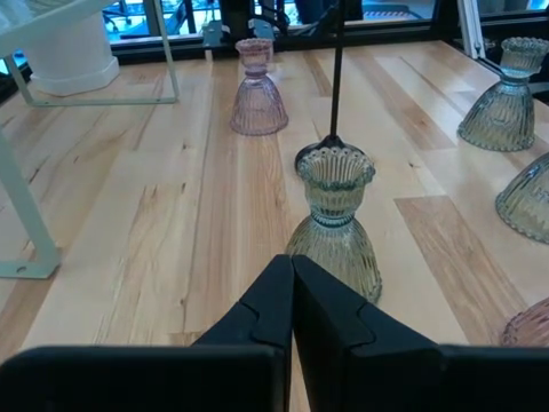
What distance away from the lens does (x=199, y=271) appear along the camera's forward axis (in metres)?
0.263

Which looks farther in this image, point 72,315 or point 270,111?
point 270,111

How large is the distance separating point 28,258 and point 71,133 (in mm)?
225

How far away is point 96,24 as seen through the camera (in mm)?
559

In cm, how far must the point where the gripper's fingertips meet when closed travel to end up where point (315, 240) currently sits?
11.3

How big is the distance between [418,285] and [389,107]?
11.41 inches

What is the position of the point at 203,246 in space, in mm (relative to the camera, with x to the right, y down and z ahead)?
(-55, 31, 283)

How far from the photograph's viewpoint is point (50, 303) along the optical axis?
0.799ft

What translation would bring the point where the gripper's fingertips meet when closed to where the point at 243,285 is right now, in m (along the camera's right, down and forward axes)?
(-0.027, 0.034, 0.142)

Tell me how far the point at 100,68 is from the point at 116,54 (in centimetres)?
9.8

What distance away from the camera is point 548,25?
0.672m

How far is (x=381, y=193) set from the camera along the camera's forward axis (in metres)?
0.329

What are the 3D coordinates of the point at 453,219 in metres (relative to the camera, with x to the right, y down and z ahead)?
(0.142, 0.011, 0.299)

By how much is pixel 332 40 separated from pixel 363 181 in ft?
1.848

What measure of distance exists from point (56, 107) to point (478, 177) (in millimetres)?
544

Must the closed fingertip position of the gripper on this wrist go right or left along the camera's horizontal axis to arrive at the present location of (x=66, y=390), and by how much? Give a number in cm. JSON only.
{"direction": "left", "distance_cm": 2.6}

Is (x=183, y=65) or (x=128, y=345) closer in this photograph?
(x=128, y=345)

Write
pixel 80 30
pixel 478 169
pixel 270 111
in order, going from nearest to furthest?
pixel 478 169, pixel 270 111, pixel 80 30

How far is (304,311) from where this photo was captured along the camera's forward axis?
0.085 meters

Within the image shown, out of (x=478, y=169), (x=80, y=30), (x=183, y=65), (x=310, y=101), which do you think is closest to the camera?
(x=478, y=169)

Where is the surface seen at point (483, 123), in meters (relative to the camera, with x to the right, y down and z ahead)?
(0.209, -0.083, 0.380)

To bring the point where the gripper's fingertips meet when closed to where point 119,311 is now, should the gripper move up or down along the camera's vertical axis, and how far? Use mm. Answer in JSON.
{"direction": "down", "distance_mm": 49}

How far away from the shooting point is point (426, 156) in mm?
376

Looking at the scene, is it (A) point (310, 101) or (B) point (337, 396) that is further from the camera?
(A) point (310, 101)

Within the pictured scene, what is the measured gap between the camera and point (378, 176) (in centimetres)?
35.0

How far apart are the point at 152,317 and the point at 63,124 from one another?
14.17 inches

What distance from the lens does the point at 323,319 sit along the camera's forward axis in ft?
0.232
